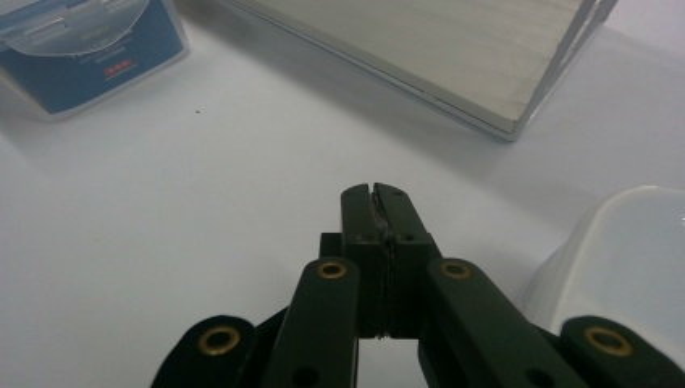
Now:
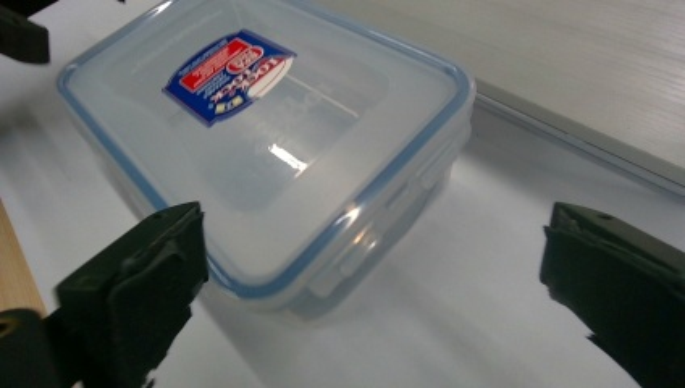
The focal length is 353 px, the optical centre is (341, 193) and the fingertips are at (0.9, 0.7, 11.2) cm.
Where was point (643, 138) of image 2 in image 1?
[471, 92]
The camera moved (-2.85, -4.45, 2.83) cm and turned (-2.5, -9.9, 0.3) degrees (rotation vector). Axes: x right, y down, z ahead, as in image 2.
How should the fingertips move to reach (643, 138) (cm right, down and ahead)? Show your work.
Same point in image 1: (471, 92)
Lens distortion: small
Without the rotation = (471, 92) rotated by (2.5, 9.9, -0.3) degrees = (548, 65)
Parallax in x = 548 - 643 = -95 px
Pixels from centre = 548 - 341 = 207 px
Depth = (focal length × move right - pixels from centre × move ahead) / parallax = (353 × (-2.85) - 207 × 2.83) / (-95) = (-1006.05 - 585.81) / (-95) = -1591.86 / (-95) = 16.8 cm
Right of the camera ≈ 14.6 cm
Down from the camera ≈ -2.7 cm
Offset = (right, down, depth) - fingertips = (14.6, -2.7, 16.8) - (0.9, 0.7, 11.2) = (13.7, -3.4, 5.6) cm
Would the fingertips close on that exact spot? no
